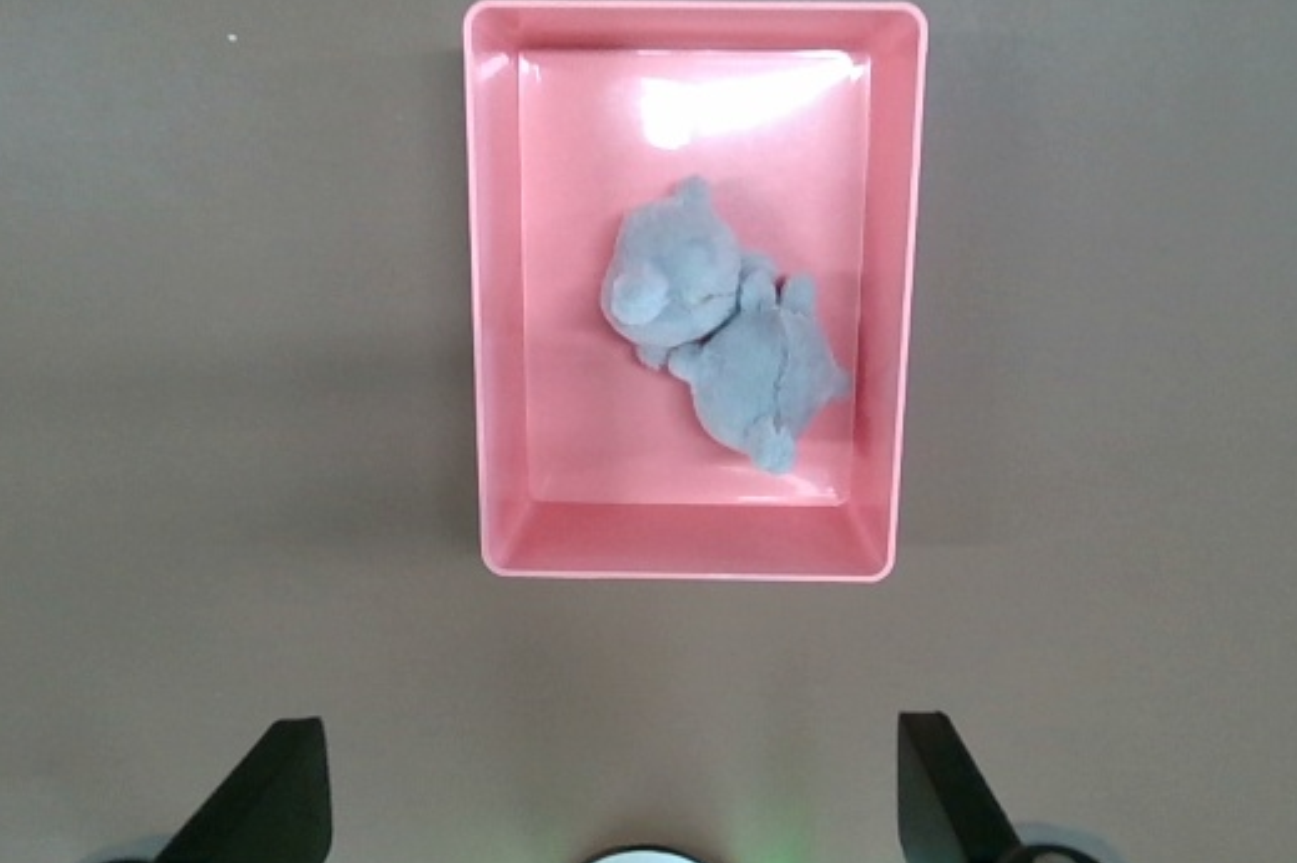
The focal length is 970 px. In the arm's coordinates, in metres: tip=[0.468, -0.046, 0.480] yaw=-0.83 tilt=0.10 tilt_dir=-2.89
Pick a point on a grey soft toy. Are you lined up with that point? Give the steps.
Grey soft toy: pixel (722, 352)
Where the gripper would land: (684, 337)
Offset right in the image ≈ 0.022 m
Offset up in the image ≈ -0.011 m
Image right, in the arm's axes = (cos(yaw), sin(yaw)) = (cos(-0.83), sin(-0.83)) = (0.675, -0.738)
Image up, in the arm's axes = (-sin(yaw), cos(yaw)) = (0.738, 0.675)
Move = offset right × image right + offset up × image up = 0.022 × (0.675, -0.738) + (-0.011) × (0.738, 0.675) = (0.007, -0.024) m
Target = tip + move = (0.468, -0.046) + (0.007, -0.024) = (0.475, -0.070) m
Length of the move = √(0.007² + (-0.024)²) = 0.025 m
Lined up (within 0.02 m)? 0.025 ≥ 0.02, so no
